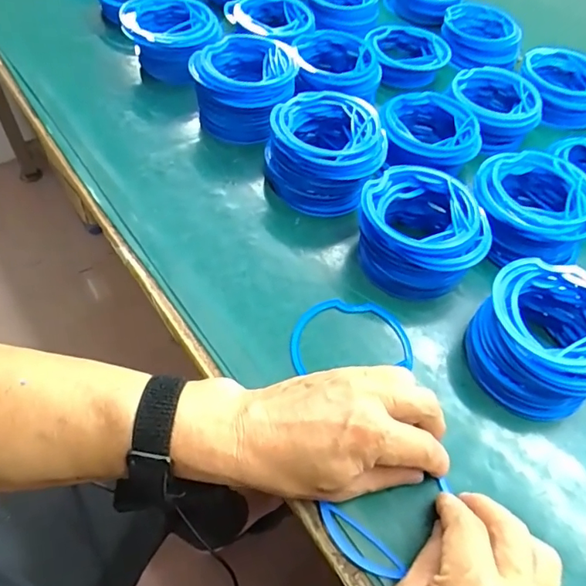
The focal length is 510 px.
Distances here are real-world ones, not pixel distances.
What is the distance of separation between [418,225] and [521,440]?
8.20 inches

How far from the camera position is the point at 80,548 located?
484 millimetres

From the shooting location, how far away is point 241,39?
54.0 cm

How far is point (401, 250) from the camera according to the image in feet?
1.351

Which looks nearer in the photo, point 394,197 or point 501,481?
point 501,481

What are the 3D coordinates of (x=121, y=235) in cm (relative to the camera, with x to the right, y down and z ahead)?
(-15.1, -5.0, 44.9)

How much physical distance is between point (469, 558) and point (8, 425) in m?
0.256

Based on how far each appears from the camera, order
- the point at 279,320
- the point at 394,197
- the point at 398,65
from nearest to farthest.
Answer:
1. the point at 279,320
2. the point at 394,197
3. the point at 398,65

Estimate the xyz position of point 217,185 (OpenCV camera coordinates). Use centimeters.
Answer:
(-7.3, -10.4, 49.2)

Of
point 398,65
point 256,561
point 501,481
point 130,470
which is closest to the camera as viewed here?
point 130,470

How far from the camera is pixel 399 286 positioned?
1.401 feet

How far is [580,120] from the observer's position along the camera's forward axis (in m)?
0.601

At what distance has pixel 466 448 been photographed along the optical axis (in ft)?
1.179

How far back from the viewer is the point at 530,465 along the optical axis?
14.04 inches

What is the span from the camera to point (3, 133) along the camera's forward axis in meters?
1.437

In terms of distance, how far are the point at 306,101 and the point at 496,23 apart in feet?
1.199

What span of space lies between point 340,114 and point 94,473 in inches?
15.07

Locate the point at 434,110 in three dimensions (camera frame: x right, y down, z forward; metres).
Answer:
(0.153, -0.197, 0.553)

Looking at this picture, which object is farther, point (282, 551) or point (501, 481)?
point (282, 551)

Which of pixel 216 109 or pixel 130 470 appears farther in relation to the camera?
pixel 216 109

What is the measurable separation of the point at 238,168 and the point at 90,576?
41.4 cm

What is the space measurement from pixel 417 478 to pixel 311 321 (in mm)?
143

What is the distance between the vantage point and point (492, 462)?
1.167 ft
